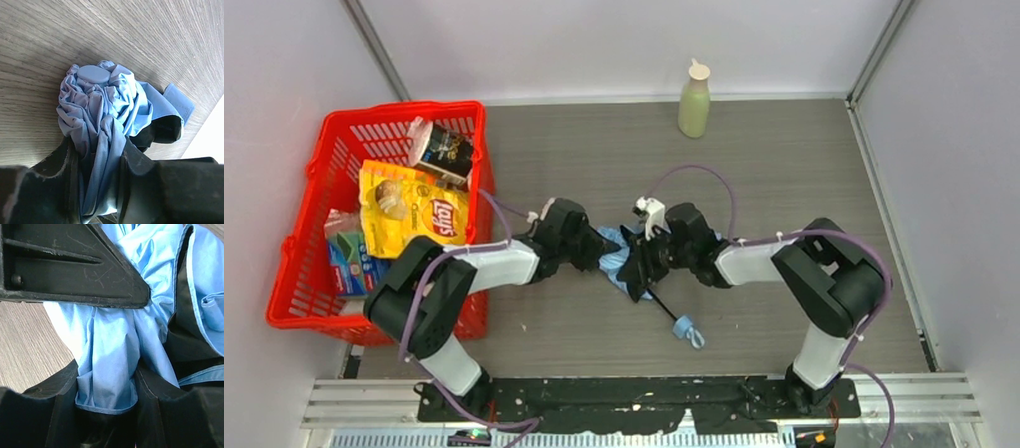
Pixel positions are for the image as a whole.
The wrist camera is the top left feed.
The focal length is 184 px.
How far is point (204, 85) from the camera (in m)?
0.38
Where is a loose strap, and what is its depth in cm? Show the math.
Pixel: (180, 102)
Edge pixels: (168, 85), (190, 115)
Apparent size = √((190 - 168)² + (115 - 85)²) = 37 px
Actual size ≈ 4.7 cm
Depth = focal length × actual size / apparent size = 184 × 4.7 / 37 = 23.4 cm
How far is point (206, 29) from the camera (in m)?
0.24
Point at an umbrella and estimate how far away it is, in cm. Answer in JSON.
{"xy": [102, 102], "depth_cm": 10.5}
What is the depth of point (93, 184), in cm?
9.2
